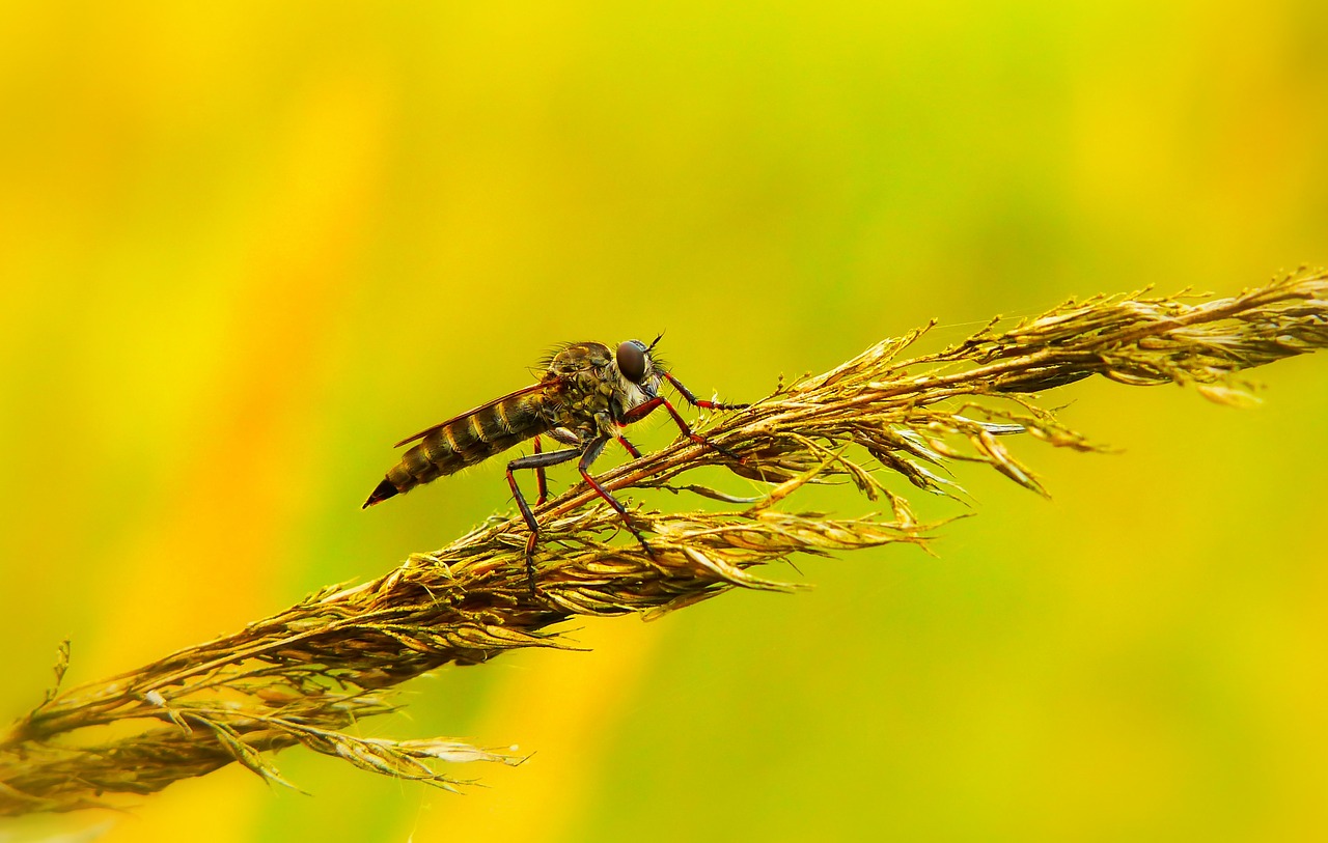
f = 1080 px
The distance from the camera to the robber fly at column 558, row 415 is 5.9 centimeters.
